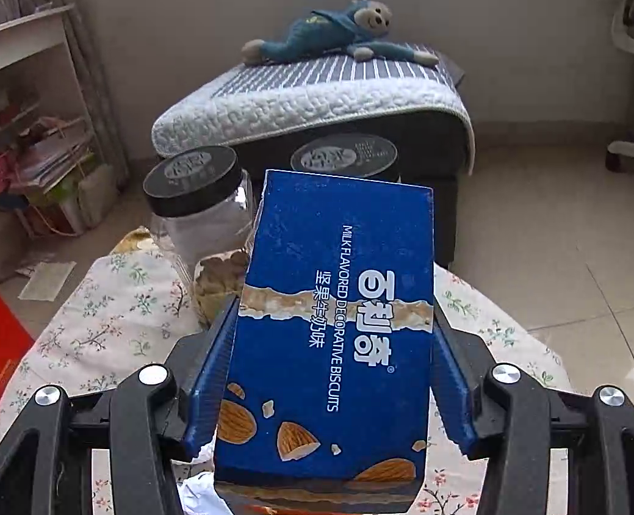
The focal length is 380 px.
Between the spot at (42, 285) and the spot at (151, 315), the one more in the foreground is the spot at (151, 315).
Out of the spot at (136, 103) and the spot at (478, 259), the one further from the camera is the spot at (136, 103).
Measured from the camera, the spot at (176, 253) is 33.4 centimeters away.
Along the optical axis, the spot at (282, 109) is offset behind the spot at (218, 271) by 21.8 centimeters.
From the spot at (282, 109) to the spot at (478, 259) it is 51.6 centimeters.
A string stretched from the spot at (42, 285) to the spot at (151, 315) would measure 83.0 centimeters.
